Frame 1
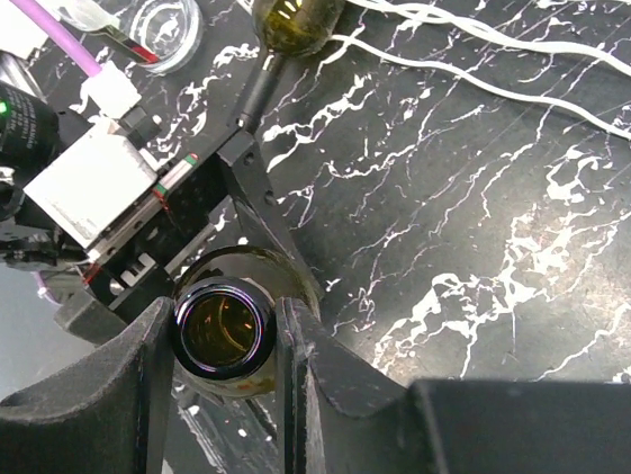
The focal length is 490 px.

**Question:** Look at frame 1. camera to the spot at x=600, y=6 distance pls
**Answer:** Approximately 40.1 centimetres.

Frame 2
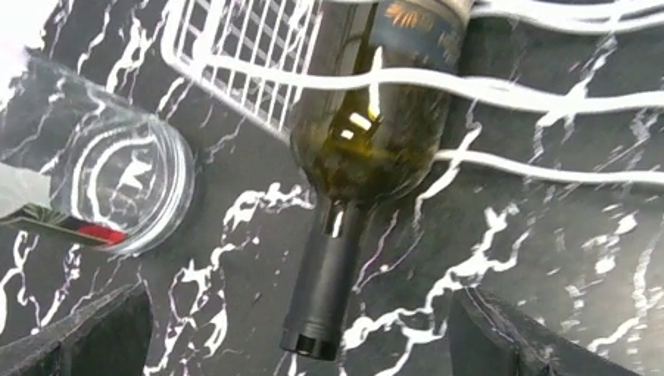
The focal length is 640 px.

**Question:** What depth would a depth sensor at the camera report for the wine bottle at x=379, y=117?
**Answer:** Approximately 29.7 centimetres.

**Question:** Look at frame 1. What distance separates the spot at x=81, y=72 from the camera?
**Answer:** Approximately 58.7 centimetres.

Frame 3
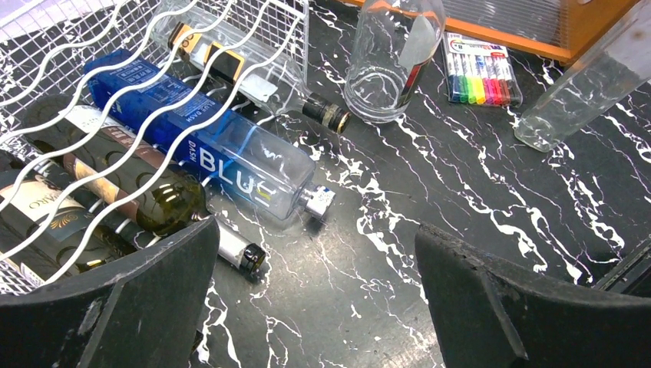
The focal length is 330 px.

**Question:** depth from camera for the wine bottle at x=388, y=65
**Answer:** Approximately 36.7 centimetres.

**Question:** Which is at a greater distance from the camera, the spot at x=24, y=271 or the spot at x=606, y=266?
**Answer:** The spot at x=606, y=266.

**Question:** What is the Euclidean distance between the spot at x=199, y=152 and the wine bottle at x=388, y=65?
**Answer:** Approximately 22.7 centimetres.

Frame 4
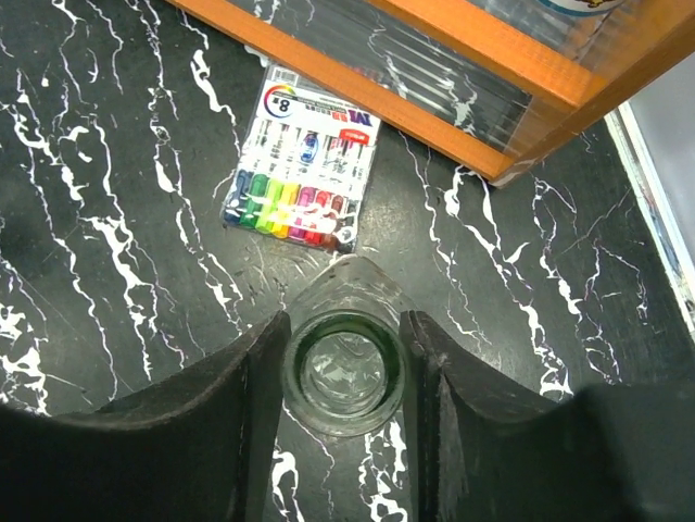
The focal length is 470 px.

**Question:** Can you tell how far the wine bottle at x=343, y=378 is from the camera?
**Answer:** Approximately 13.1 centimetres.

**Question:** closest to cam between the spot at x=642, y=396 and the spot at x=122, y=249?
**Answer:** The spot at x=642, y=396.

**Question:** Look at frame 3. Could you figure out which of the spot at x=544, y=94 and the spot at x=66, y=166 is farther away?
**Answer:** The spot at x=544, y=94.

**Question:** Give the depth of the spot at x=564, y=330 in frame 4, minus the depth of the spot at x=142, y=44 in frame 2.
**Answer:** -10.2 centimetres.

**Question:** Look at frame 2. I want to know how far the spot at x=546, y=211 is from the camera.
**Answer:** Approximately 32.4 centimetres.

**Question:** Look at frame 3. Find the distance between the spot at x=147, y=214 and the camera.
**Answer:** Approximately 31.4 centimetres.

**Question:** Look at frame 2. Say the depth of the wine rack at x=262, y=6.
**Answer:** Approximately 35.3 centimetres.

